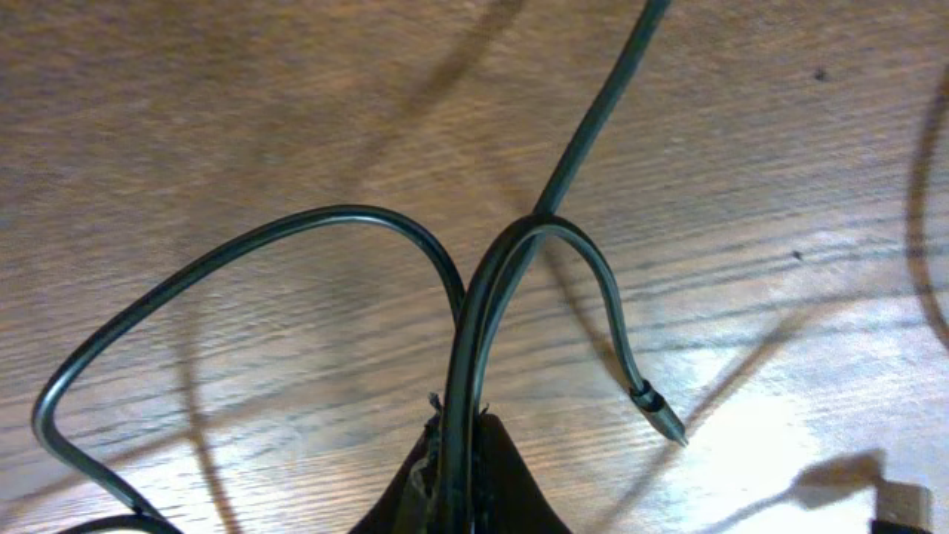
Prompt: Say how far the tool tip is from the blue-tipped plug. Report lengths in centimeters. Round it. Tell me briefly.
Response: Estimated at 6 cm.

